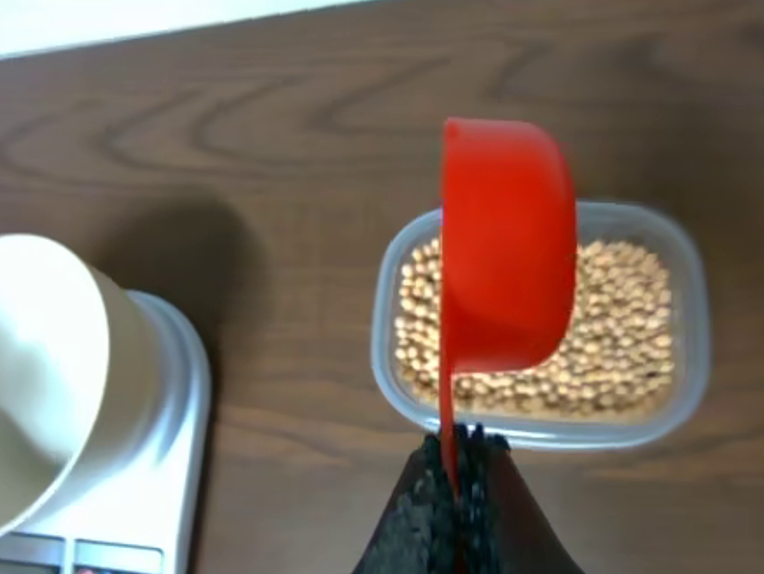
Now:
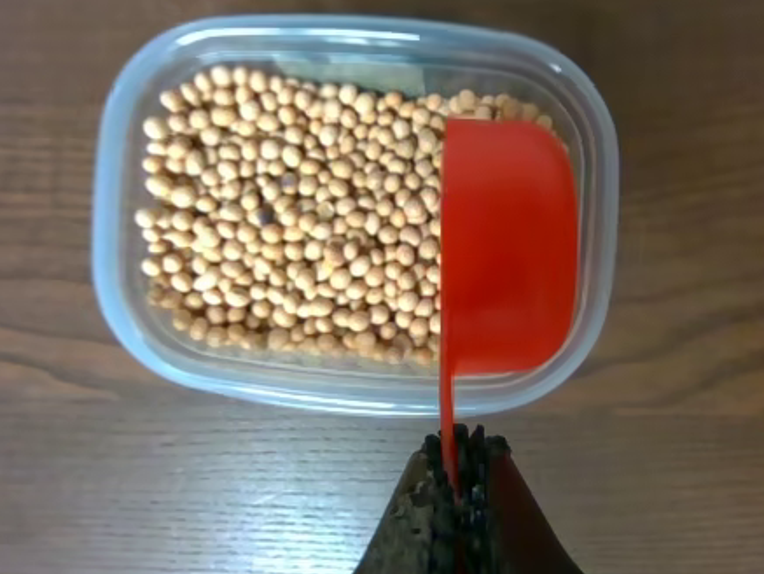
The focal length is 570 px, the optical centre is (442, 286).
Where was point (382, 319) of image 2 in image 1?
[548, 388]
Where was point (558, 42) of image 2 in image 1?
[660, 207]
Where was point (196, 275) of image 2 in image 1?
[426, 360]
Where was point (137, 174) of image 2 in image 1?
[396, 296]
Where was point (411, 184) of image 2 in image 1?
hidden
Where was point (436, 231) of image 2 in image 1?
[582, 329]
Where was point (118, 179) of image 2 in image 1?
[387, 300]
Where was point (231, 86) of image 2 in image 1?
hidden
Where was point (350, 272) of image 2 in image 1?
hidden
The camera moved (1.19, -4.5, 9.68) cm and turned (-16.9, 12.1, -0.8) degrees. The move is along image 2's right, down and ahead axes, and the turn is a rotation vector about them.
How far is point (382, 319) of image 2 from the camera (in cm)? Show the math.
Same point in image 1: (548, 388)
Lens distortion: small
With the camera's turn undone = (548, 388) rotated by (16.9, -12.1, 0.8) degrees = (425, 218)
Disparity in y = 218 - 319 = -101 px
Pixels from centre = 218 - 286 = -68 px
Depth = (focal length * move down - pixels from centre * move ahead) / disparity = (570 * (-4.5) - (-68) * 9.68) / (-101) = (-2565 - (-658.24)) / (-101) = -1906.76 / (-101) = 18.9 cm
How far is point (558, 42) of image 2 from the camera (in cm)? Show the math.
Same point in image 1: (660, 207)
Lens distortion: small
With the camera's turn undone = (660, 207) rotated by (16.9, -12.1, 0.8) degrees = (545, 35)
Disparity in x = 545 - 558 = -13 px
Pixels from centre = 545 - 442 = 103 px
Depth = (focal length * move right - pixels from centre * move ahead) / disparity = (570 * 1.19 - 103 * 9.68) / (-13) = (678.3 - 997.04) / (-13) = -318.74 / (-13) = 24.5 cm
